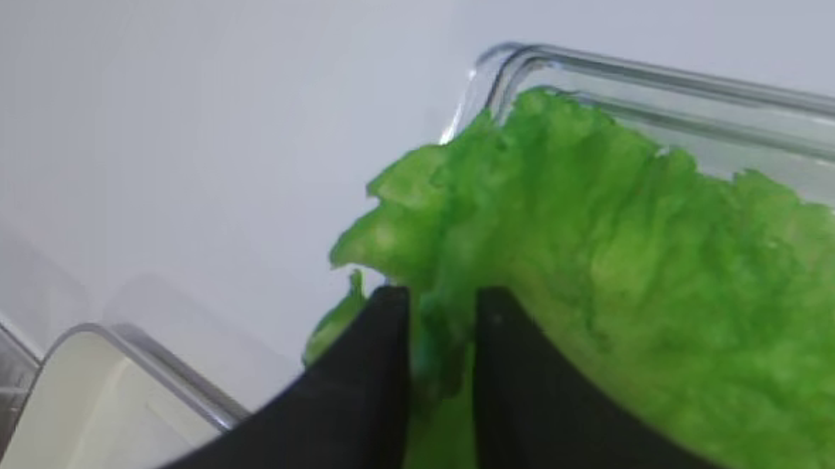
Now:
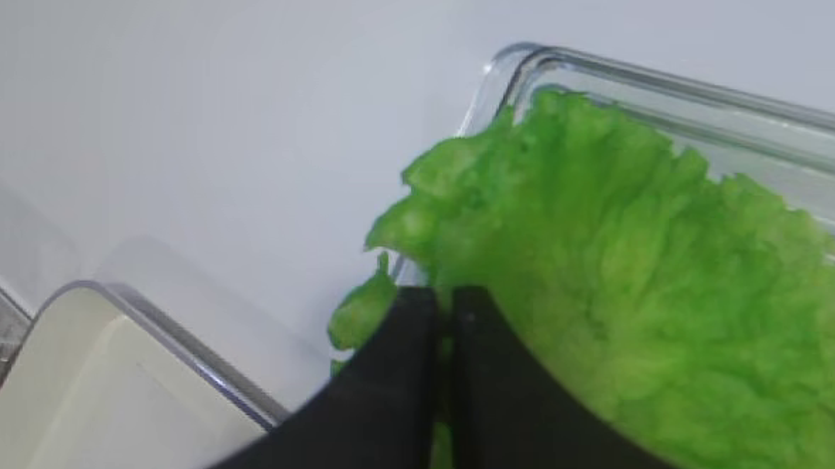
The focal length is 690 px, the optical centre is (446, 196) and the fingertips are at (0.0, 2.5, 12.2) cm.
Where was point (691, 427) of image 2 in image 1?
[704, 445]
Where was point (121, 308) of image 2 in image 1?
[124, 351]
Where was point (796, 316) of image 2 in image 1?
[814, 318]
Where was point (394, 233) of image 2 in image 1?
[363, 248]
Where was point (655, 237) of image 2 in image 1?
[651, 240]
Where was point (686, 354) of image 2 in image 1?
[697, 364]
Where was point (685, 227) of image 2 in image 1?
[688, 228]
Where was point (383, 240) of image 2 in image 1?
[351, 256]
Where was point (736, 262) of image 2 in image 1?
[745, 264]
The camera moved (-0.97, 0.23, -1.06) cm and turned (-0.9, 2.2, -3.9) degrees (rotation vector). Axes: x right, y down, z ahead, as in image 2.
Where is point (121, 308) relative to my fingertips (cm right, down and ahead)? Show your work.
Match in image 1: (124, 351)
Lens distortion: small
With the camera's turn undone = (124, 351) rotated by (0.9, -2.2, 3.9) degrees = (83, 319)
Disparity in x = 83 − 121 = -38 px
Pixels from centre = 83 − 446 = -363 px
Depth = (focal length × move right − pixels from centre × move ahead) / disparity = (690 × (-0.97) − (-363) × (-1.06)) / (-38) = (-669.3 − 384.78) / (-38) = -1054.08 / (-38) = 27.7 cm
Right of the camera = (x − centre x) × depth / focal length = (121 − 446) × 27.7 / 690 = -13.0 cm
Down from the camera = (y − centre y) × depth / focal length = (308 − 196) × 27.7 / 690 = 4.5 cm
Offset = (right, down, depth) − fingertips = (-13.0, 4.5, 27.7) − (0.0, 2.5, 12.2) = (-13.0, 2.0, 15.5) cm
Is that point where the fingertips would close? no
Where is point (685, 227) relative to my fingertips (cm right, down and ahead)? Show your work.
Match in image 1: (688, 228)
Lens distortion: small
With the camera's turn undone = (688, 228) rotated by (0.9, -2.2, 3.9) degrees = (656, 232)
Disparity in x = 656 − 685 = -29 px
Pixels from centre = 656 − 446 = 210 px
Depth = (focal length × move right − pixels from centre × move ahead) / disparity = (690 × (-0.97) − 210 × (-1.06)) / (-29) = (-669.3 − (-222.6)) / (-29) = -446.7 / (-29) = 15.4 cm
Right of the camera = (x − centre x) × depth / focal length = (685 − 446) × 15.4 / 690 = 5.3 cm
Down from the camera = (y − centre y) × depth / focal length = (227 − 196) × 15.4 / 690 = 0.7 cm
Offset = (right, down, depth) − fingertips = (5.3, 0.7, 15.4) − (0.0, 2.5, 12.2) = (5.3, -1.8, 3.2) cm
Is that point where the fingertips would close? no
